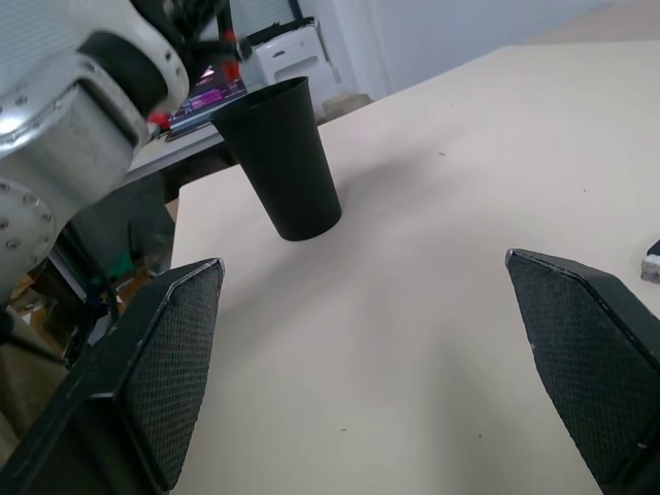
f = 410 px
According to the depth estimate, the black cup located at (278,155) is 11.8 inches from the camera.
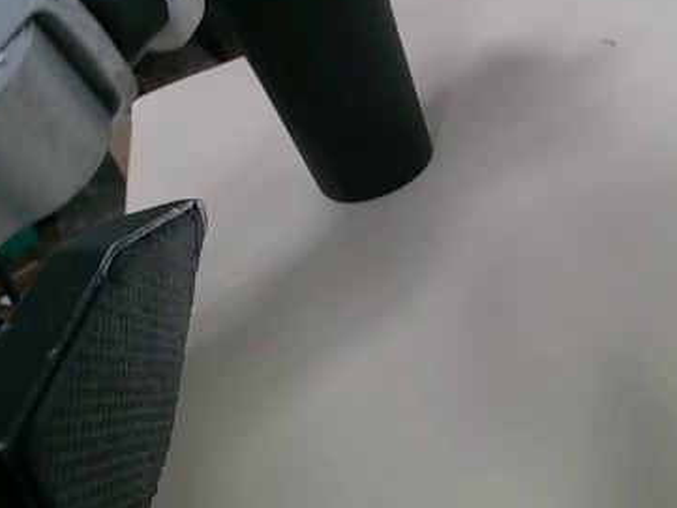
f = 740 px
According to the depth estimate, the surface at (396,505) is 8.1 inches from the camera.
